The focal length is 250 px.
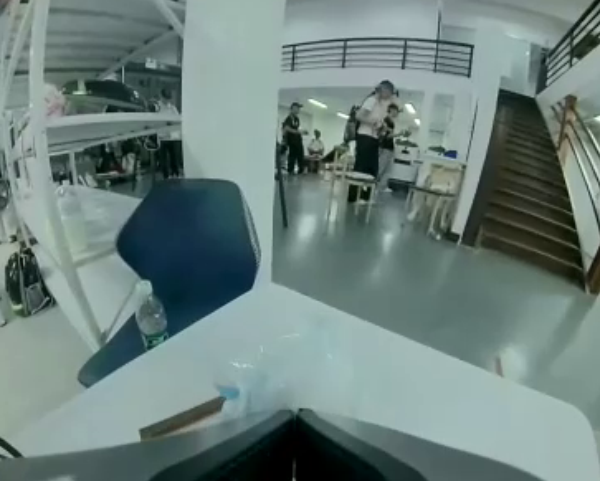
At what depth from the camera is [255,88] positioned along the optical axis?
77.6 cm

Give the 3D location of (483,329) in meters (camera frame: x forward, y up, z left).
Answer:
(1.050, -0.418, -0.943)

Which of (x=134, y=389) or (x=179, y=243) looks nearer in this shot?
(x=134, y=389)

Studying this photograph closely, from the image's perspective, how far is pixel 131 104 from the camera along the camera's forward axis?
98.7 centimetres

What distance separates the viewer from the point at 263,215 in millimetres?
1037

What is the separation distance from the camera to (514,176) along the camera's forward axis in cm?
245.4

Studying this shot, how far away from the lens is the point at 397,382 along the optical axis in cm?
26.9

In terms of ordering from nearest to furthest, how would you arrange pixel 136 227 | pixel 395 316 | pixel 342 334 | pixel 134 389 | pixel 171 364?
1. pixel 134 389
2. pixel 171 364
3. pixel 342 334
4. pixel 136 227
5. pixel 395 316

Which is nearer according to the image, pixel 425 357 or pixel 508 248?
pixel 425 357

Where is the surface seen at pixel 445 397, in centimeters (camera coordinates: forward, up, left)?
(24.7, -19.0, -18.6)

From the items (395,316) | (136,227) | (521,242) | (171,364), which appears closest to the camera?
(171,364)

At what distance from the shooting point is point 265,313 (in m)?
0.385

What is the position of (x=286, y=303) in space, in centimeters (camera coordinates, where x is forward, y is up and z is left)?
(41.5, -10.6, 2.3)

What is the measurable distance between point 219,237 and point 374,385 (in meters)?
0.561

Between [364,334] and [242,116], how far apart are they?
0.744 metres

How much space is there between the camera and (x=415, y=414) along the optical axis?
227mm

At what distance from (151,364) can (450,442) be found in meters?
0.372

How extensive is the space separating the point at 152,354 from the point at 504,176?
3.529m

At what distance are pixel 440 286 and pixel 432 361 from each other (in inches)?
51.58

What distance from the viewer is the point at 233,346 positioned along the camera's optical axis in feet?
1.026

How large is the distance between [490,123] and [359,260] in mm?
1713

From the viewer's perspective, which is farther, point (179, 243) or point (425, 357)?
point (179, 243)

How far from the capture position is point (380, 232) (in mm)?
2241
